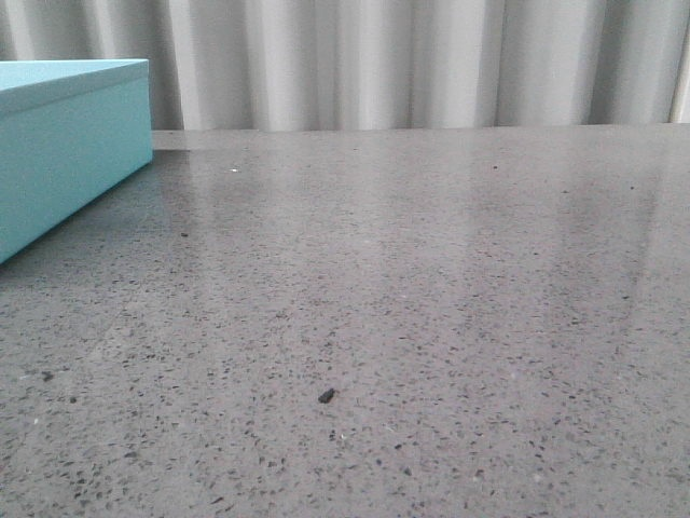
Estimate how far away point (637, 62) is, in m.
0.71
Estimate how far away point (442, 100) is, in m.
0.73
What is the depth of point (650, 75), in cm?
69.3
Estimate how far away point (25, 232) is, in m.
0.35
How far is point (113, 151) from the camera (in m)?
0.48
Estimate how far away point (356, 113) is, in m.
0.73
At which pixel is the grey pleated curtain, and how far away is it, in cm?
(214, 64), 71.7 cm
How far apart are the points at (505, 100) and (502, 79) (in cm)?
3.1
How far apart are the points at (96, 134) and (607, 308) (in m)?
0.40
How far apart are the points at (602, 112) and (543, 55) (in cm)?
13.9
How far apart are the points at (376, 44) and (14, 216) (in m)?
0.49
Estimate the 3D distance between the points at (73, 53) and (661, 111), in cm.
81.9
